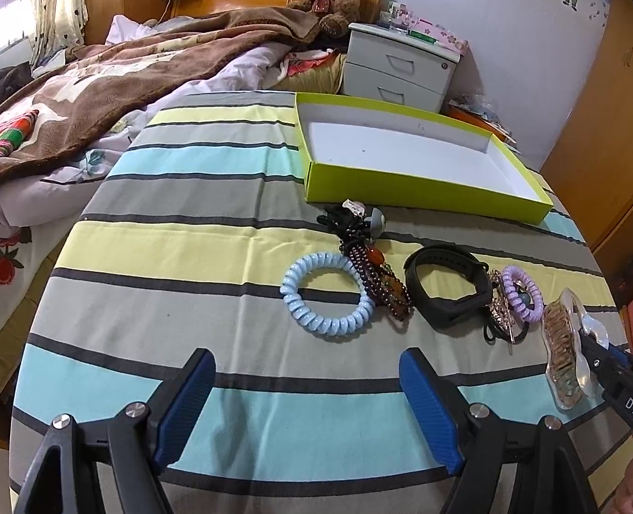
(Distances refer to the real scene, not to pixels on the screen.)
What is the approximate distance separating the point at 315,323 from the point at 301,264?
0.122 ft

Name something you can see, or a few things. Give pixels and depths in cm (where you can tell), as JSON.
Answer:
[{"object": "dark bead bracelet", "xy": [376, 277]}, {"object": "black band", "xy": [449, 286]}, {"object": "purple coil tie", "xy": [522, 293]}, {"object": "empty lime-green box", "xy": [416, 160], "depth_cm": 27.0}, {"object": "white nightstand", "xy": [398, 69], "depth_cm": 82.3}, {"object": "striped table", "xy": [199, 253], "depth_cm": 16.6}]

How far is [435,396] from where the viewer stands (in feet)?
0.27

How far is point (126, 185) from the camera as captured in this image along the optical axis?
0.643 ft

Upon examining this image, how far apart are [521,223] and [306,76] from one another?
0.83m

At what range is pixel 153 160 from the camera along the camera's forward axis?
0.22m

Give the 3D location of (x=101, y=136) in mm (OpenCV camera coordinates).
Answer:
(-360, -215, 348)

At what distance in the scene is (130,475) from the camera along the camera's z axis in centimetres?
4.1

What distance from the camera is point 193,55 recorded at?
66.3 cm

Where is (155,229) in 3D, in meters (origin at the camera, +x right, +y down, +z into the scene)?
(-0.110, -0.021, 0.172)

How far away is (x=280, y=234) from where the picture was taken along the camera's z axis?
0.18 meters

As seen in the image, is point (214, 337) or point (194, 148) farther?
point (194, 148)

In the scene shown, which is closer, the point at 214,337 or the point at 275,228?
the point at 214,337

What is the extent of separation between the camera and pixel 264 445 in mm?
106

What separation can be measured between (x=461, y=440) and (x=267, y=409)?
8.8cm

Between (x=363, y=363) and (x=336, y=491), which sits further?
(x=363, y=363)

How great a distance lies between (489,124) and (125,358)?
1.41m

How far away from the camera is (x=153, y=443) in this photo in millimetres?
56
